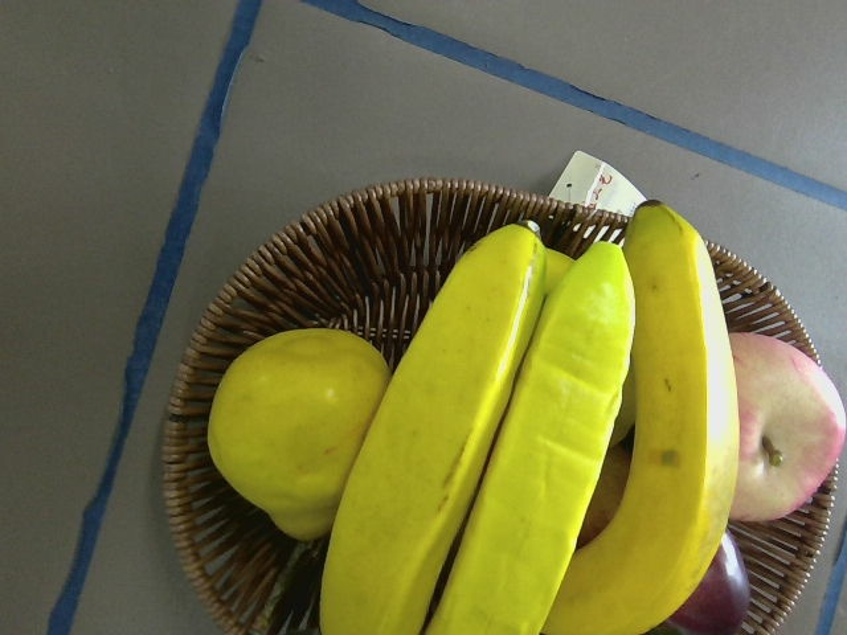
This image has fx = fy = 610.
breadth of the round yellow lemon-like fruit near (x=285, y=425) - 5 centimetres
farther target (the round yellow lemon-like fruit near (x=285, y=425), the dark purple fruit near (x=721, y=603)) - The dark purple fruit
the dark purple fruit near (x=721, y=603) → the ridged yellow starfruit near (x=543, y=438) length - 14 centimetres
